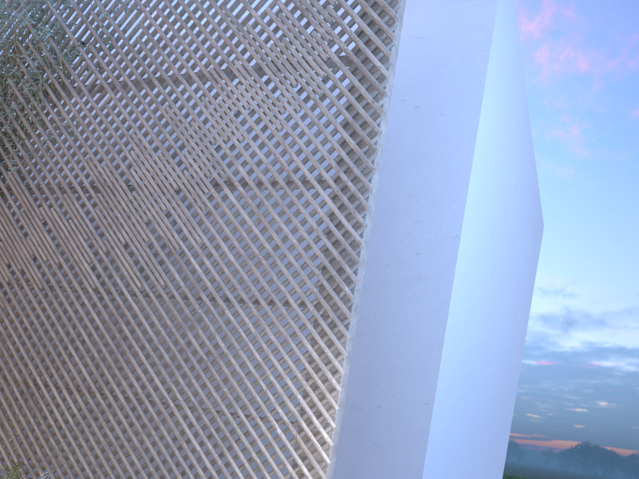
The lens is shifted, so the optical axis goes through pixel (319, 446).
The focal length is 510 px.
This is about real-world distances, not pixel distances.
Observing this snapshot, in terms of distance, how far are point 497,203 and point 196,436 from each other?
3.60m

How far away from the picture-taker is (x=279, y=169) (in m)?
3.37

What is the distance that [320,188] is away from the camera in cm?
321

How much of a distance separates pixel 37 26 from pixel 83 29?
47 centimetres

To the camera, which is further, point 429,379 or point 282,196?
point 429,379

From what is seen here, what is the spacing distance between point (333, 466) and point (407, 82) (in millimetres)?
3176

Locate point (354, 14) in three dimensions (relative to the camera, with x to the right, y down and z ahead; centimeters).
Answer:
(22, -264, 315)

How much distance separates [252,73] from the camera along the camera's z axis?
339cm

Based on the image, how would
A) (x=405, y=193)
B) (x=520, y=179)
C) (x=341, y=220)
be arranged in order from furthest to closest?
(x=520, y=179)
(x=405, y=193)
(x=341, y=220)

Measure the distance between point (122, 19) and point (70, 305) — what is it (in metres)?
2.16

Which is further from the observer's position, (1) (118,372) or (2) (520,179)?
(2) (520,179)

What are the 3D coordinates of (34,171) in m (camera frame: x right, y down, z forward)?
(-2.24, -2.17, 4.05)

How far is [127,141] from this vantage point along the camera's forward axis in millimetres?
3812

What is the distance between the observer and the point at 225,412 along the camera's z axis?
3.41 metres

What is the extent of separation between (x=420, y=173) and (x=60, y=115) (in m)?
2.90

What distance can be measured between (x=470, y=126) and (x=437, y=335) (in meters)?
1.57

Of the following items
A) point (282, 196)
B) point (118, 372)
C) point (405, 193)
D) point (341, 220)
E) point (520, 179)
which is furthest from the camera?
point (520, 179)

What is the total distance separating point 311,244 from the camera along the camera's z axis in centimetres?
322

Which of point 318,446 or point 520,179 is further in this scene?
point 520,179

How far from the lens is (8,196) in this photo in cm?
414

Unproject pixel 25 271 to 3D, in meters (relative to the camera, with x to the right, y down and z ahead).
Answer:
(-2.33, -1.38, 4.06)

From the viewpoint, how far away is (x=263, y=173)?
11.2 ft

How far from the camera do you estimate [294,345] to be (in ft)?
10.7
